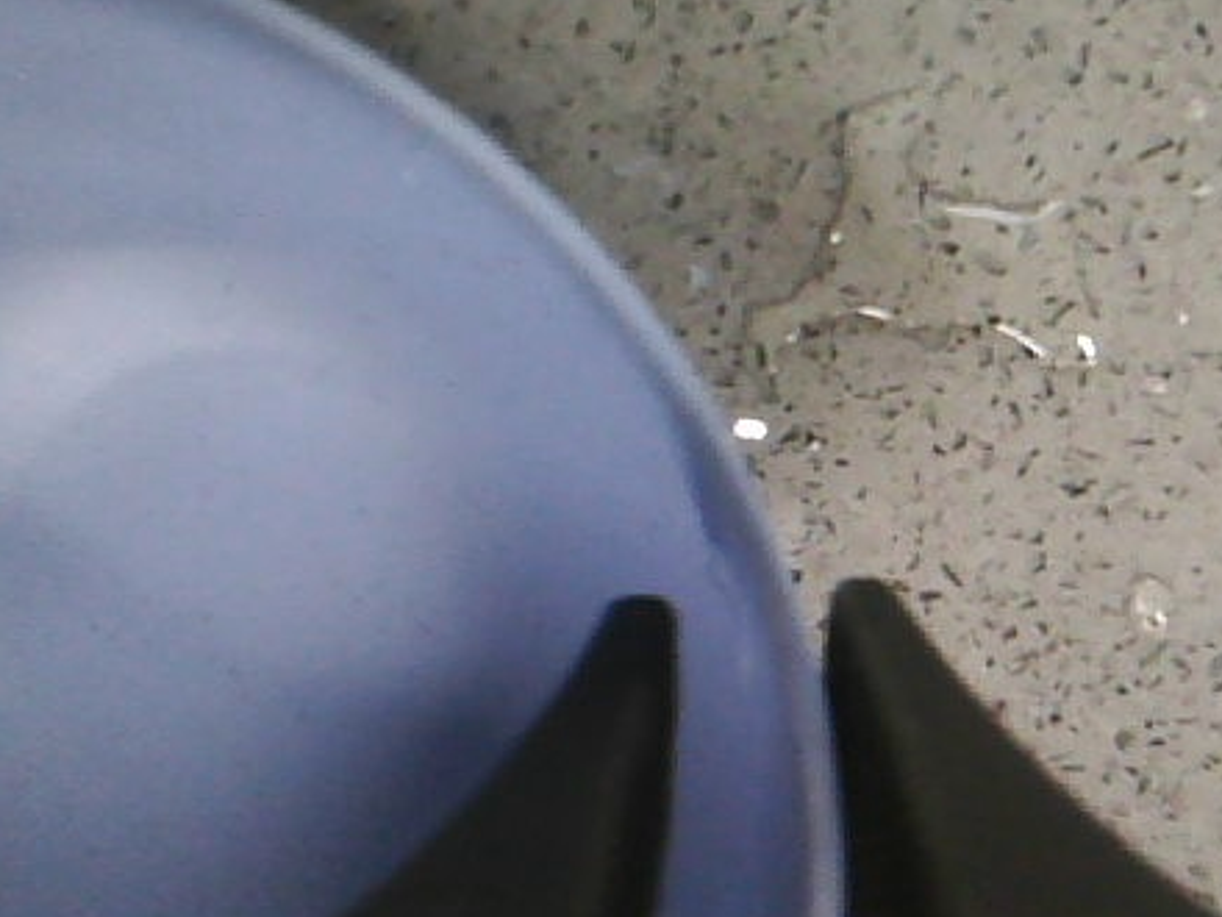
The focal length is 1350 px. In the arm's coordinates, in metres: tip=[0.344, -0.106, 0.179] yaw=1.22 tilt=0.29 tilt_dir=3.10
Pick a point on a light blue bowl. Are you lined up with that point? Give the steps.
Light blue bowl: pixel (276, 434)
Spot straight below the gripper: (785, 603)
Gap right in the image ~ -0.063 m
Gap up in the image ~ 0.016 m
Image right, in the arm's axes = (cos(yaw), sin(yaw)) = (cos(1.22), sin(1.22)) = (0.344, 0.939)
Image up, in the arm's axes = (-sin(yaw), cos(yaw)) = (-0.939, 0.344)
Move = gap right * image right + gap up * image up = -0.063 * (0.344, 0.939) + 0.016 * (-0.939, 0.344) = (-0.037, -0.054) m
New position = tip + move = (0.344, -0.106) + (-0.037, -0.054) = (0.307, -0.160) m
Length of the move = sqrt((-0.037)**2 + (-0.054)**2) = 0.065 m
Lined up (within 0.02 m)? 0.065 >= 0.02, so no
